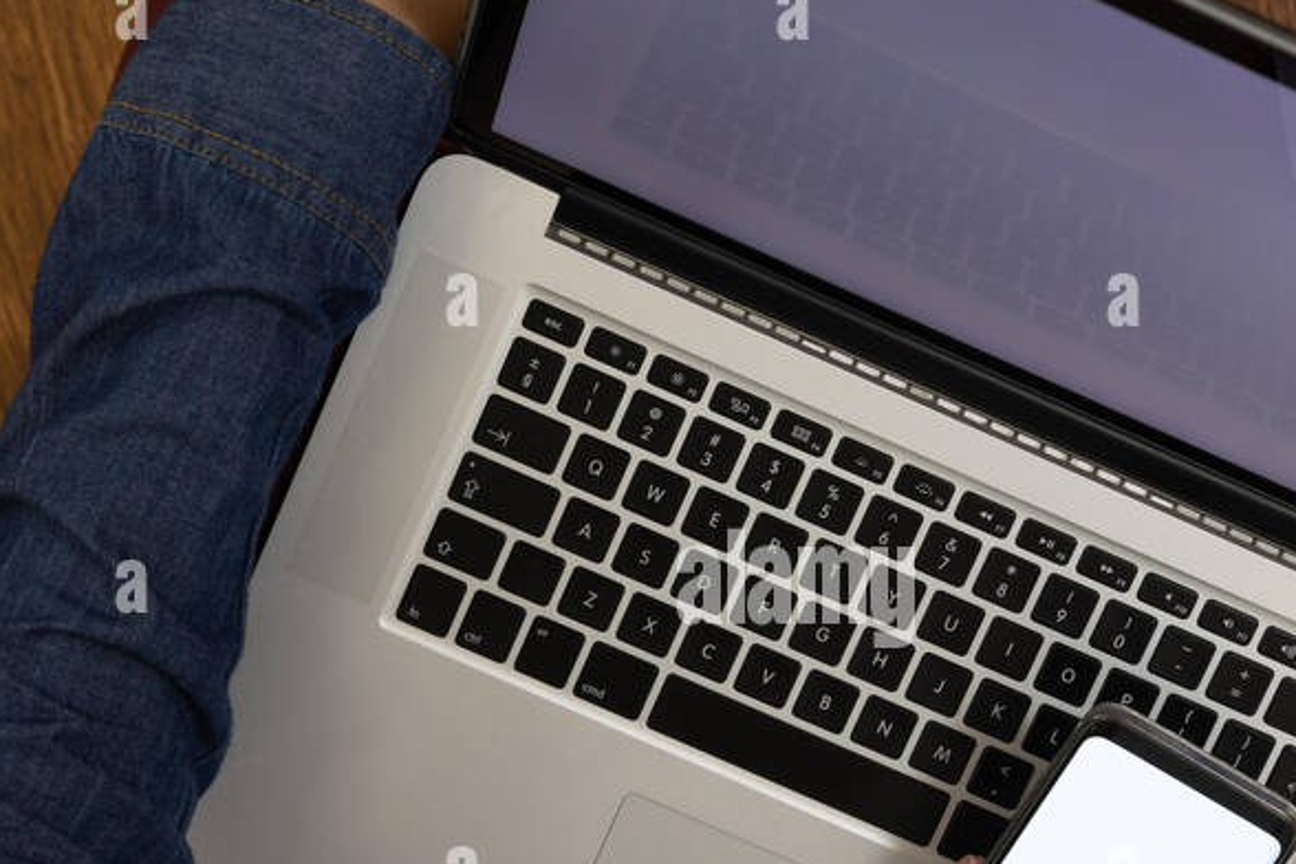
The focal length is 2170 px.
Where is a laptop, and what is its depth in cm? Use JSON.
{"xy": [937, 470], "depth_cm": 60.8}
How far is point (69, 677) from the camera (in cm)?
54.9
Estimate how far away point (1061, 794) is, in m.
0.594
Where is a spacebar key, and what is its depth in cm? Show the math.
Pixel: (796, 761)
Endpoints: (655, 697), (942, 821)
Size in pixels = sqrt((942 - 655)^2 + (821 - 697)^2) = 313 px
True size: about 8.8 cm
Depth = focal length * true size / size in pixels = 2170 * 8.8 / 313 = 61.0 cm
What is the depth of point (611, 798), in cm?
61.6
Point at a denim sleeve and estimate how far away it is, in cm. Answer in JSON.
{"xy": [25, 765], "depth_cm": 54.3}
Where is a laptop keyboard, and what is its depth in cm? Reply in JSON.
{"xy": [832, 600], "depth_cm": 60.8}
